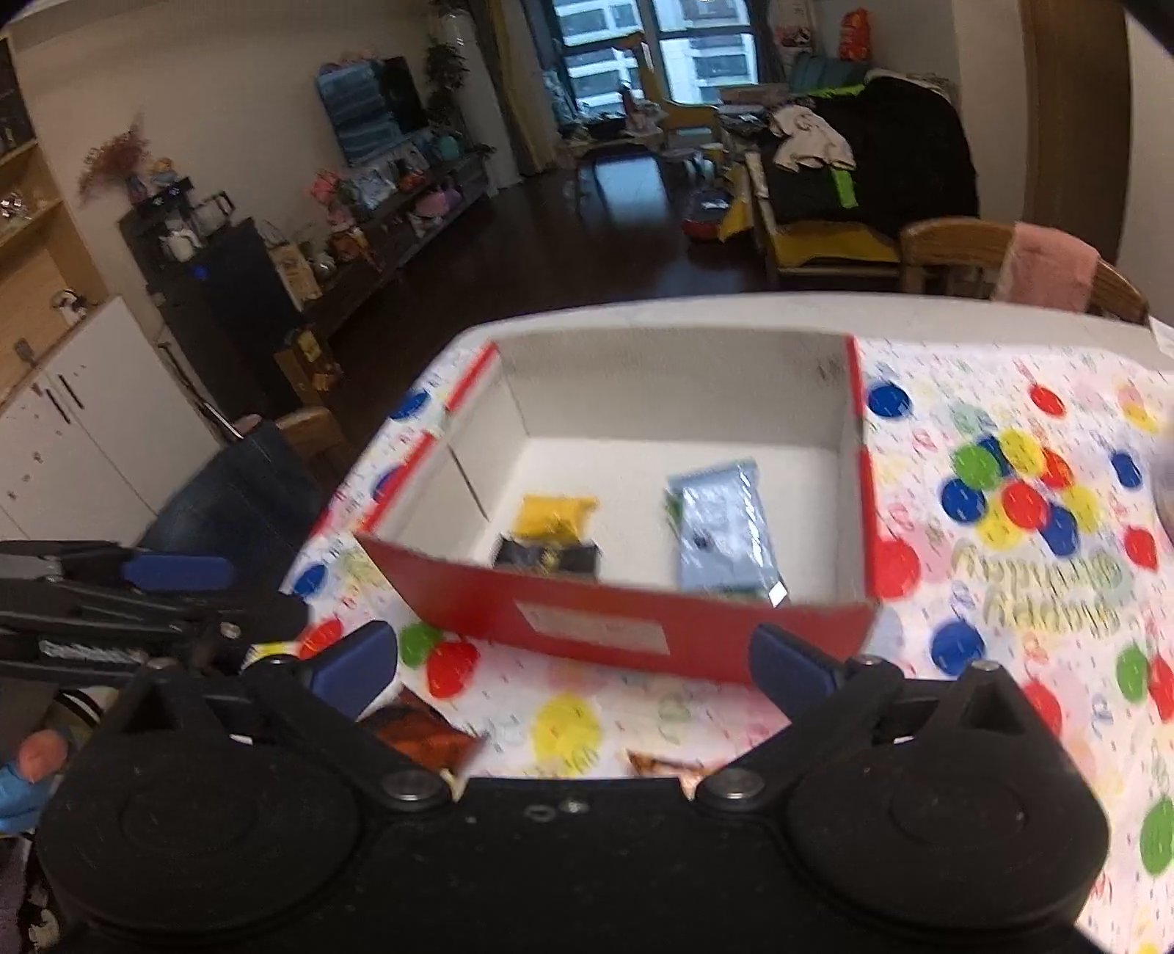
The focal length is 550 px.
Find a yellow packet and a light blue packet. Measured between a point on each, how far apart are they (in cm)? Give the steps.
Yellow packet: at (552, 514), depth ≈ 39.6 cm
Light blue packet: at (723, 528), depth ≈ 32.9 cm
Gap in the image plane ≈ 10.8 cm
Depth gap = 39.6 − 32.9 = 6.7 cm
Straight-line distance = √(gap in the image plane² + depth gap²) = √(10.8² + 6.7²) = 12.7 cm
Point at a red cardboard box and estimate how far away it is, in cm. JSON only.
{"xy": [600, 616], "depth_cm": 26.5}
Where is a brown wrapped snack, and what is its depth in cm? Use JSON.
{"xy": [423, 737], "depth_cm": 27.8}
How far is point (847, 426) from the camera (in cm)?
33.8
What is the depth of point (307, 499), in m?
0.628
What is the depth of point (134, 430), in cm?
142.8
